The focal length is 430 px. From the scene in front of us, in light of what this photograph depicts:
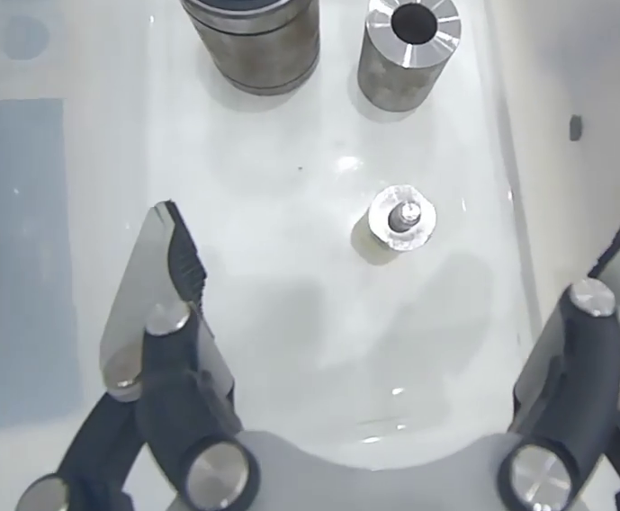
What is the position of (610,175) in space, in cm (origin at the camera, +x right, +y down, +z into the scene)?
(10.4, -2.6, 13.1)

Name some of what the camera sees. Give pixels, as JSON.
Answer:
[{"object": "round flange", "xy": [399, 216]}]

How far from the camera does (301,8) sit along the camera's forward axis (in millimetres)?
140

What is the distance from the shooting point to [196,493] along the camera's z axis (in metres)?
0.063

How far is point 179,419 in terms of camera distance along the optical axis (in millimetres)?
79

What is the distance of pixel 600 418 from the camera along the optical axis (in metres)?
0.066

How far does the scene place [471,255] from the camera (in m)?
0.198

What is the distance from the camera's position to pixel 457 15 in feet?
0.480

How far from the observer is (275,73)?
0.576ft

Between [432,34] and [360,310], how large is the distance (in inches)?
4.87

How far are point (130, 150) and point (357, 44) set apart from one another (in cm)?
11.6

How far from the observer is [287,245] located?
205 millimetres

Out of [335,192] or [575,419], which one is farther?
[335,192]

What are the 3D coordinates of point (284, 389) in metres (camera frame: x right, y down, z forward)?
(-0.011, 0.058, 0.205)

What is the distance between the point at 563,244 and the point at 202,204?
6.42 inches

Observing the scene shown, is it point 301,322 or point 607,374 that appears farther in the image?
point 301,322

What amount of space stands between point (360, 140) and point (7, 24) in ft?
0.436
